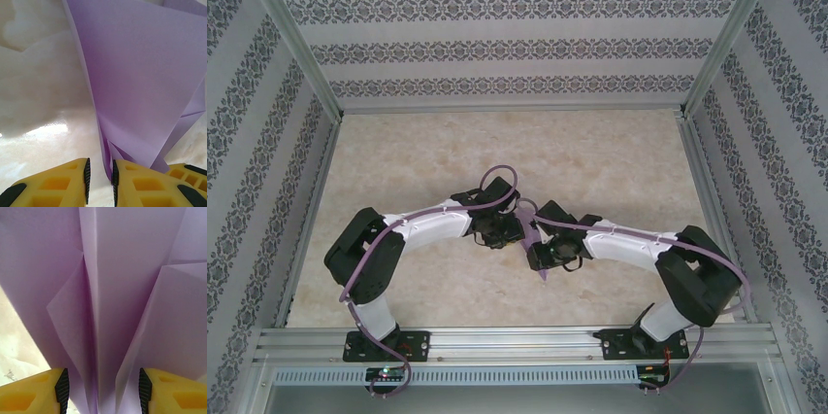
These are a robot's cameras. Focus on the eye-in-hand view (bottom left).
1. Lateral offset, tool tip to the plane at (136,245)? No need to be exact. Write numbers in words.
right by one centimetre
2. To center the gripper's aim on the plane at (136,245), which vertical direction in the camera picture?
up
